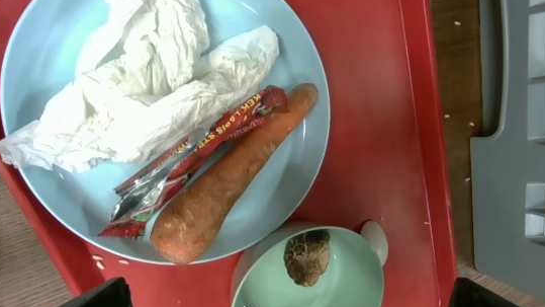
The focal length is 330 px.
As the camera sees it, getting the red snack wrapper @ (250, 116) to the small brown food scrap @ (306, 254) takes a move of 0.03 m to the right, 0.09 m down and 0.06 m forward.
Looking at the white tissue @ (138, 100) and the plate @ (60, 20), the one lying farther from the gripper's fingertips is the plate.
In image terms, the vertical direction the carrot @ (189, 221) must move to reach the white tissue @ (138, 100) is up.
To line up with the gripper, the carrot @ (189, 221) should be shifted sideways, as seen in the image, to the right.
